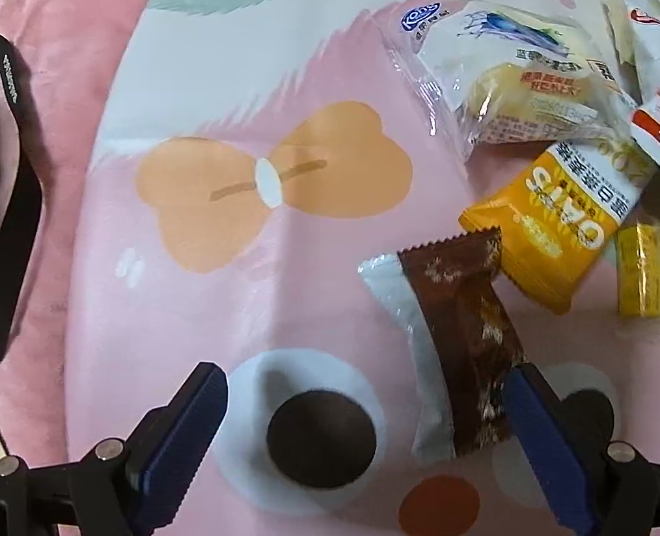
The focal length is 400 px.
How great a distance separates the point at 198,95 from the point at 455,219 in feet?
0.40

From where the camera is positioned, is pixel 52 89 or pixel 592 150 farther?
pixel 52 89

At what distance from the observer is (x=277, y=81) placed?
157mm

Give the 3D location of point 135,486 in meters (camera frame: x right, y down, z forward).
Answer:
(-0.041, 0.044, 0.066)

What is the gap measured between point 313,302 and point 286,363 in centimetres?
2.5

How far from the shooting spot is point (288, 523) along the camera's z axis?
138 millimetres

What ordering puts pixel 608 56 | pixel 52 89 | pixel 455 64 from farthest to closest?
pixel 52 89 > pixel 608 56 > pixel 455 64

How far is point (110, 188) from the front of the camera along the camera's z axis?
0.502 feet

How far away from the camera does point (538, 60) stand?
107mm

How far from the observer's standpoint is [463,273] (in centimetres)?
13.1

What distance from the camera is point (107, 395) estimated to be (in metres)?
0.14

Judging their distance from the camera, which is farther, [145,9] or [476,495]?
[145,9]

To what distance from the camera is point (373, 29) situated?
0.526 feet

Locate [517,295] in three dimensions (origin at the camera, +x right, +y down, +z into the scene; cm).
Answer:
(7.4, 1.1, 14.7)

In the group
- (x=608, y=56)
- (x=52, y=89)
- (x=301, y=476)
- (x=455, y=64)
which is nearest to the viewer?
(x=455, y=64)

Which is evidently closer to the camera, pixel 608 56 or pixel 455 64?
pixel 455 64

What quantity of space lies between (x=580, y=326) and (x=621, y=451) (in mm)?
93

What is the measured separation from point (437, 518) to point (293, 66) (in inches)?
7.90

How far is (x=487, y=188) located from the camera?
5.97 inches

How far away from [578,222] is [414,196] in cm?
6.5

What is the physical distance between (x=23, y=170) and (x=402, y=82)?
306 millimetres

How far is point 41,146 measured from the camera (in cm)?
28.8

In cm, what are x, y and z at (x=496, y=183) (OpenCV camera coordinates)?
(6.8, -3.5, 15.2)
